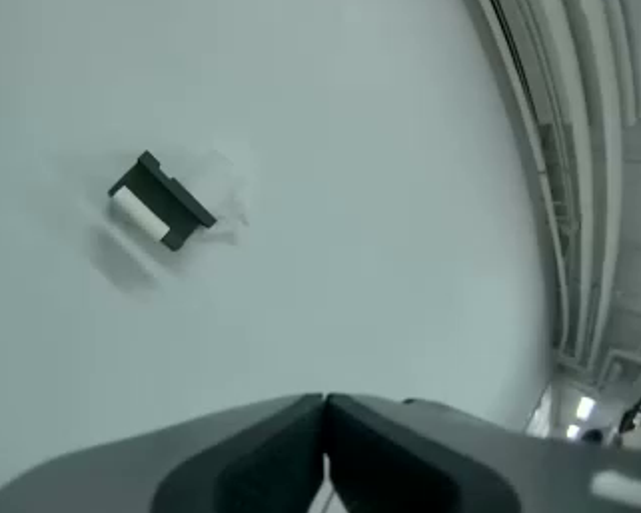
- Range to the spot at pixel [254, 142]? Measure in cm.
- Approximately 22.4 centimetres.
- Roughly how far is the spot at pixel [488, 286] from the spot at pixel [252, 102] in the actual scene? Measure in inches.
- Approximately 18.0 inches.
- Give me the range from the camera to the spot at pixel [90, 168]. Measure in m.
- Approximately 0.165 metres.
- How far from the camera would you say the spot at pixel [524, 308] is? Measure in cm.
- Approximately 59.5 centimetres.
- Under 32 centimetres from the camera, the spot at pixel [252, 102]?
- Yes.
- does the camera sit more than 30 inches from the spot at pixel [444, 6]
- No.
